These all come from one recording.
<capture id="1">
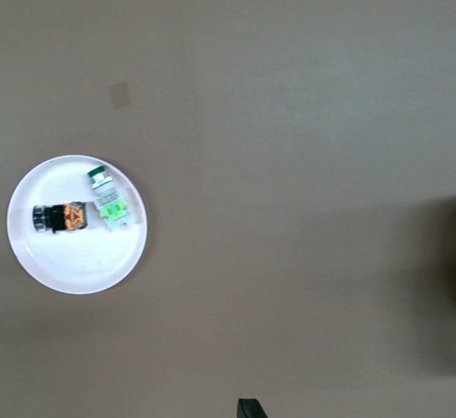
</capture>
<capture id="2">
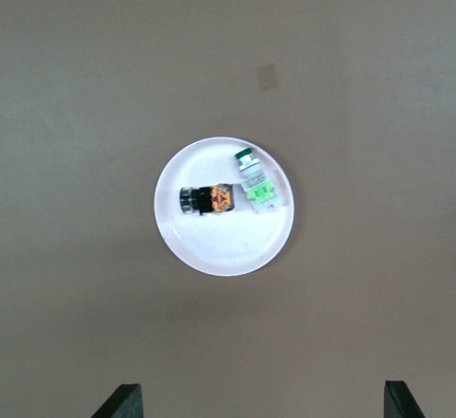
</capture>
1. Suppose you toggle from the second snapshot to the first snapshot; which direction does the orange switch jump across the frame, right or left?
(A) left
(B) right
A
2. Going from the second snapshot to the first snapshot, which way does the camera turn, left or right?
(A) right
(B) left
A
